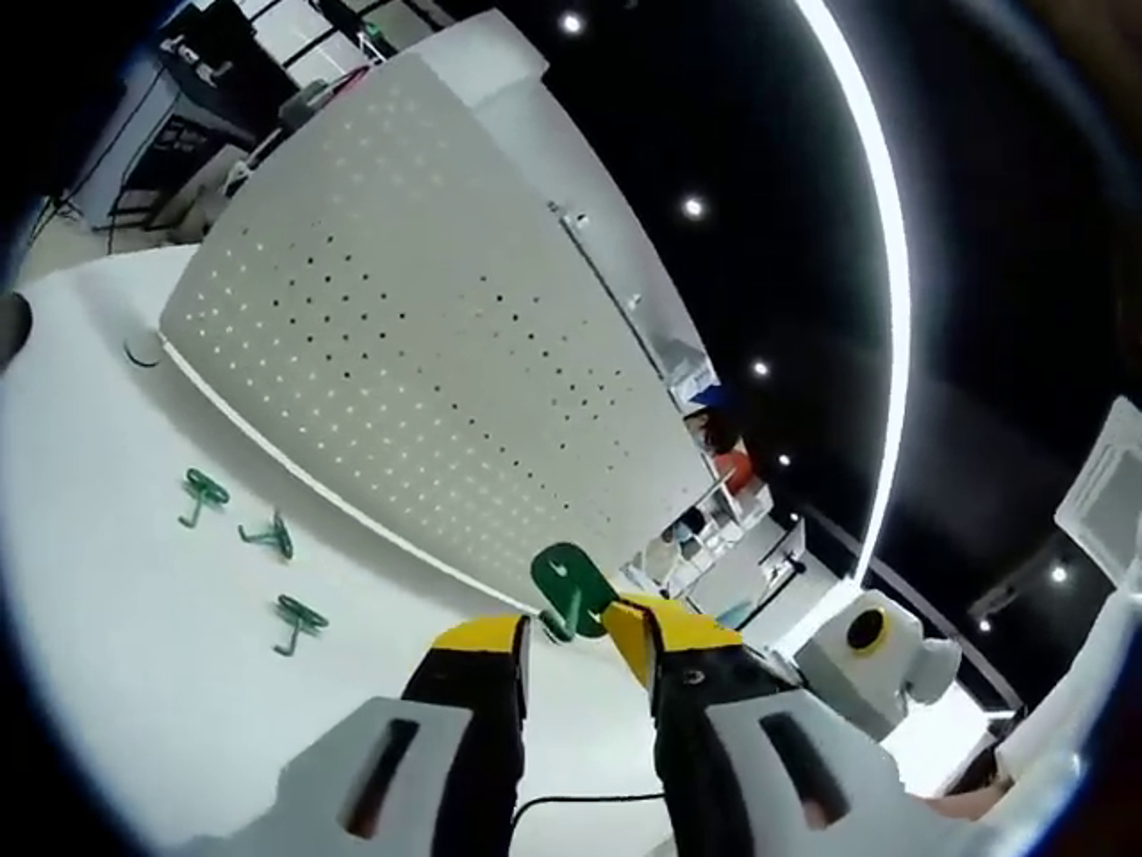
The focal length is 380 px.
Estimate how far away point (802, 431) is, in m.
3.573
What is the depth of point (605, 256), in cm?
277.8
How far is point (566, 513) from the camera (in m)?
0.498
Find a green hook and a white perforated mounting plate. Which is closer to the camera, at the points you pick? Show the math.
Green hook: pixel (571, 584), depth ≈ 14.0 cm
White perforated mounting plate: pixel (429, 322), depth ≈ 31.8 cm
Compare the depths: 14.0 < 31.8
Closer to the camera: green hook
